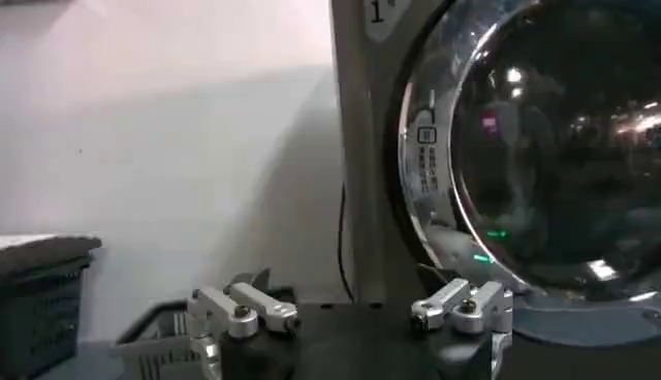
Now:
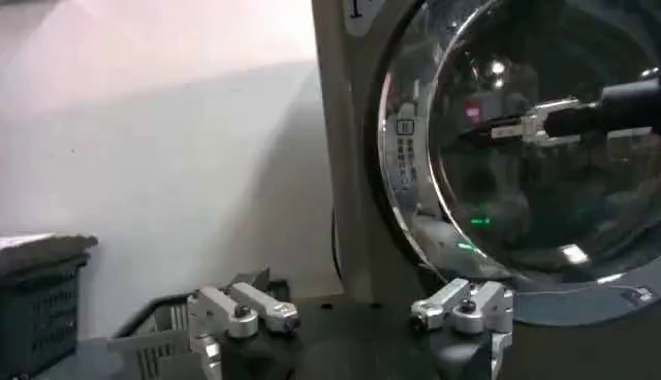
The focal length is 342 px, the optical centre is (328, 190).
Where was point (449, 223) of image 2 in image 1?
[468, 234]
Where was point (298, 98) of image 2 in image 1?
[312, 101]
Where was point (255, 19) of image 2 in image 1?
[266, 23]
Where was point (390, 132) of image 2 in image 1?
[411, 140]
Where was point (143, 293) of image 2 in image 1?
[146, 297]
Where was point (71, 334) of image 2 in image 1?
[71, 337]
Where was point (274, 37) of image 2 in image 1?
[284, 42]
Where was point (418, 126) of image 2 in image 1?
[440, 135]
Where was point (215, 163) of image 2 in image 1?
[222, 167]
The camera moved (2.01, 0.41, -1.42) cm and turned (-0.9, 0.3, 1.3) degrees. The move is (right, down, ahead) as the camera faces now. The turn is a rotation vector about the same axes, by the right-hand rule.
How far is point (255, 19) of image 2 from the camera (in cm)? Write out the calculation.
Match in image 1: (266, 23)
Lens distortion: small
Corrected for the turn = (266, 23) rotated by (0.9, -0.3, -1.3) degrees = (260, 18)
Parallax in x = 260 − 255 = 5 px, too small to triangulate
Estimated depth ≈ 124.0 cm
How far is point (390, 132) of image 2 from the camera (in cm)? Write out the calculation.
Match in image 1: (411, 140)
Lens distortion: small
Corrected for the turn = (411, 140) rotated by (0.9, -0.3, -1.3) degrees = (408, 133)
Parallax in x = 408 − 390 = 18 px
Pixels from centre = 408 − 328 = 80 px
Depth = (focal length × move right − pixels from centre × move ahead) / parallax = (342 × 2.01 − 80 × (-1.42)) / 18 = (687.42 − (-113.6)) / 18 = 801.02 / 18 = 44.5 cm
